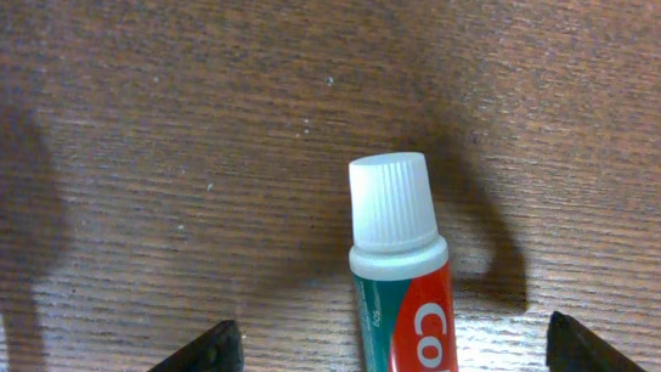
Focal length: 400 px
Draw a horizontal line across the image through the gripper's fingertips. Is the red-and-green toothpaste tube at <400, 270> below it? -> no
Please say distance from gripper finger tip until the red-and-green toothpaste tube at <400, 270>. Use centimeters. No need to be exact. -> around 3 cm
